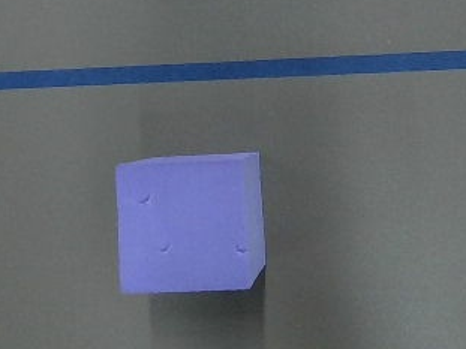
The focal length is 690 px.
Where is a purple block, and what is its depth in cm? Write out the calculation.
Position in the image: (188, 208)
Edge pixels: (187, 155), (193, 292)
Size in the image = √((193 - 187)² + (292 - 155)²) = 137 px
Real size ≈ 6.3 cm
Distance = focal length · real size / size in the image = 690 · 6.3 / 137 = 31.7 cm
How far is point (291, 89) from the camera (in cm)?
38.0
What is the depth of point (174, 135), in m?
0.386
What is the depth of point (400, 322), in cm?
36.9
